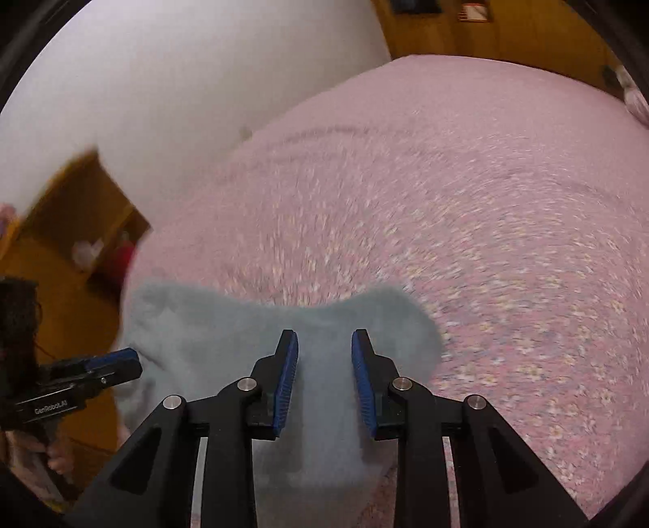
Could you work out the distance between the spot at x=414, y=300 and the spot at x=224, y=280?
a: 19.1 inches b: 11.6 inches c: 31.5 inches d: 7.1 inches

d

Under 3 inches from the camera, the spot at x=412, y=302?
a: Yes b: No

b

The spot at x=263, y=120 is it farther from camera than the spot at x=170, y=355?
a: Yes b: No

a

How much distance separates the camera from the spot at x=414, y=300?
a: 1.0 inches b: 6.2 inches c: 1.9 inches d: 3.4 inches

b

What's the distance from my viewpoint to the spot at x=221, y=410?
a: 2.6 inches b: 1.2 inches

a

